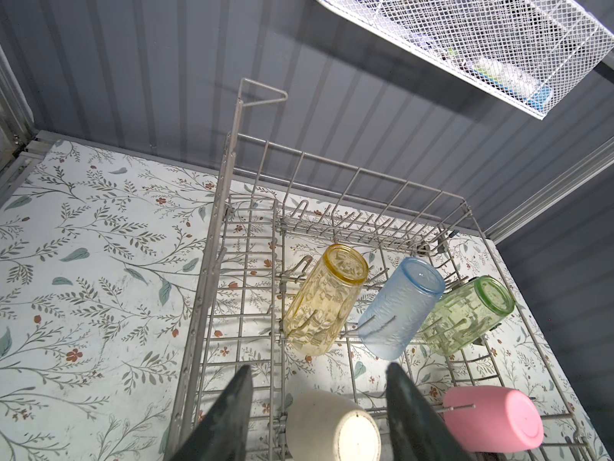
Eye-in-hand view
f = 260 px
1. Which statement about distance from the camera is true: the blue cup at (389,324) is nearer or the beige cup at (330,428) is nearer?
Options: the blue cup is nearer | the beige cup is nearer
the beige cup is nearer
2. Rotate this image 180 degrees: would the blue cup at (389,324) then appear lower than the beige cup at (330,428)?
Options: yes | no
yes
